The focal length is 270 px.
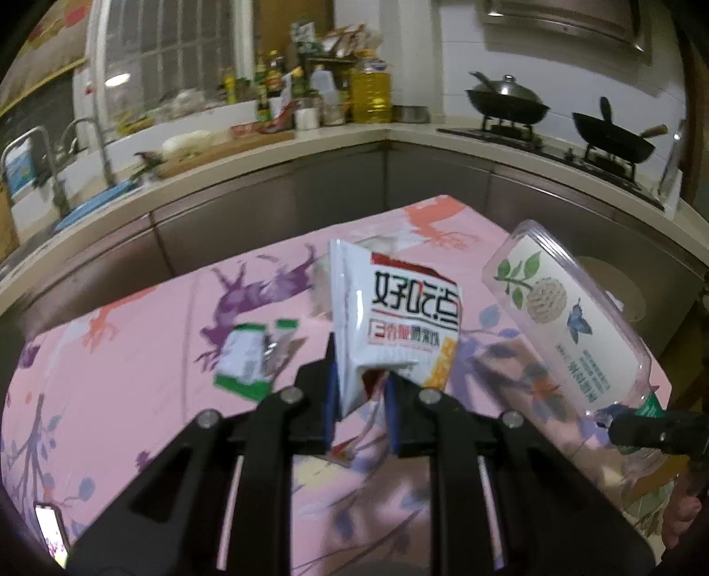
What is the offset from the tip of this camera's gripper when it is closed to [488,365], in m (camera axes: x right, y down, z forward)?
(0.136, 0.053, 0.122)

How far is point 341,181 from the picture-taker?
807 mm

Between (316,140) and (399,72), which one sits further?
(399,72)

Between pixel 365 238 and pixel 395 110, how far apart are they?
3.049 feet

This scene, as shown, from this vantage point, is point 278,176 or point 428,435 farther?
point 278,176

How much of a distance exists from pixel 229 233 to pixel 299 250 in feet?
0.945

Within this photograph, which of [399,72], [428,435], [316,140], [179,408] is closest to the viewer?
[428,435]

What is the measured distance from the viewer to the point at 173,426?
0.197 metres

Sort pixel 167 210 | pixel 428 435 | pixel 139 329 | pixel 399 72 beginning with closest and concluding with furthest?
1. pixel 428 435
2. pixel 139 329
3. pixel 167 210
4. pixel 399 72

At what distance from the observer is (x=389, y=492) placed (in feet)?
0.542

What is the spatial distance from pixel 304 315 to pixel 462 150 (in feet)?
2.174

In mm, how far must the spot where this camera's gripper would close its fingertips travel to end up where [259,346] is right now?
163

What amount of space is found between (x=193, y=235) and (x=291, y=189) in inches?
11.35

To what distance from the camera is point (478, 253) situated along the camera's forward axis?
406 mm

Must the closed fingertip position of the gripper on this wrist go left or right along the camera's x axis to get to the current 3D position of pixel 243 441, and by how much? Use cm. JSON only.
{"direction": "left", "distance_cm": 3.3}

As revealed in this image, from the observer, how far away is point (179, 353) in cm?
26.9

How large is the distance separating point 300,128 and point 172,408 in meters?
0.977

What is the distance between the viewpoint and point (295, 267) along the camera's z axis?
15.58 inches

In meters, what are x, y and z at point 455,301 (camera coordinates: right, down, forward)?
(0.039, 0.008, 0.105)

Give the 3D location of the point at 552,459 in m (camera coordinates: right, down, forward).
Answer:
(0.049, 0.045, 0.044)

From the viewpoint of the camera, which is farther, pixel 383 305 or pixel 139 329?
pixel 139 329

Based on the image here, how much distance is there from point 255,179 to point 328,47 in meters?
0.829

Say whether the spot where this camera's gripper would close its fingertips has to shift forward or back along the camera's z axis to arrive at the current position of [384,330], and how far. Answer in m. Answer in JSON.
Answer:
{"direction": "back", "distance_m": 0.039}

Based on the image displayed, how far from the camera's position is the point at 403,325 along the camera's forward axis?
3.70 inches

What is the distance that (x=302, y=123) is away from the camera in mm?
879

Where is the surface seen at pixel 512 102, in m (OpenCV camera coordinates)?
(0.477, -0.552, 0.614)

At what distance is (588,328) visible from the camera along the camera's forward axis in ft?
0.394
